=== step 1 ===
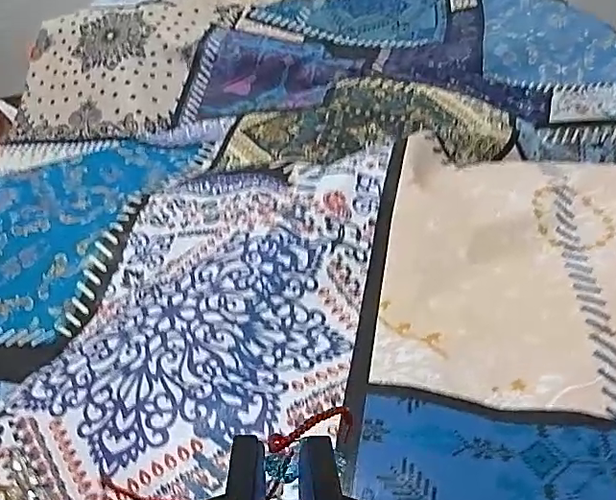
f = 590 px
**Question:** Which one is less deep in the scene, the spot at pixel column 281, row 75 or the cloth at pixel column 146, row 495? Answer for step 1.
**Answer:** cloth at pixel column 146, row 495

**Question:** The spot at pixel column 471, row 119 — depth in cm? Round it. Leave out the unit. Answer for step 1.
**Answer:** 49

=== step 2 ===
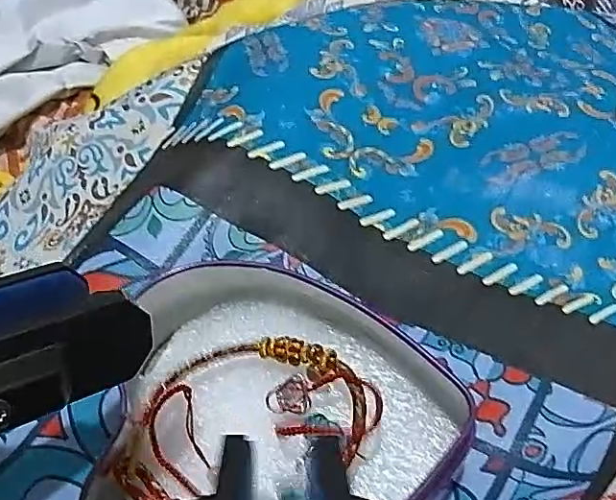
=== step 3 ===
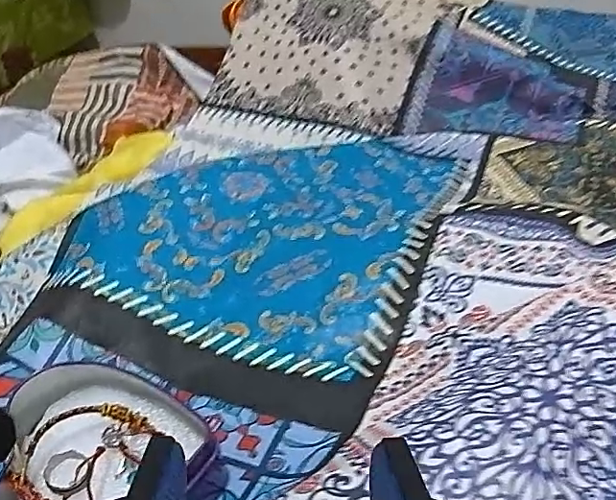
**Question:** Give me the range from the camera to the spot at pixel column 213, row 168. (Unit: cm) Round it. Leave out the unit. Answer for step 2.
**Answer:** 23

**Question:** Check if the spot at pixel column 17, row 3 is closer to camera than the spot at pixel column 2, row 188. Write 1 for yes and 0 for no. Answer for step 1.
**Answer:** 0

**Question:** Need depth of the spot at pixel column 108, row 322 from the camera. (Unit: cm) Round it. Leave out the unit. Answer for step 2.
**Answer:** 11

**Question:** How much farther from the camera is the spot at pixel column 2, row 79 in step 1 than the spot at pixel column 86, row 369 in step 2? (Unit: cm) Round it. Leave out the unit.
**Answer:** 154

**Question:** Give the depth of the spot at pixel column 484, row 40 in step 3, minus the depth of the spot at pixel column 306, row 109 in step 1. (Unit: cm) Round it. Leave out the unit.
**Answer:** 15

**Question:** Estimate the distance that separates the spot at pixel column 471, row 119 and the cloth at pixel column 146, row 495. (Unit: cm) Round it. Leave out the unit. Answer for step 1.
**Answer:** 41

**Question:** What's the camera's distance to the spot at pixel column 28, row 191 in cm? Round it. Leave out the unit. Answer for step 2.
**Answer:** 29

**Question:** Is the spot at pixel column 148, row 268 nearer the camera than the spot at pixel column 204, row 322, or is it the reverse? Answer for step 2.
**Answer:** spot at pixel column 204, row 322

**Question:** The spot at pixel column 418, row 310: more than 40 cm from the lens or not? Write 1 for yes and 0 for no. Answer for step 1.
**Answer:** 0

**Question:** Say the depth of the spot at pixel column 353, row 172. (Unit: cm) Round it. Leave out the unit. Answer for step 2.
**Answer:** 23

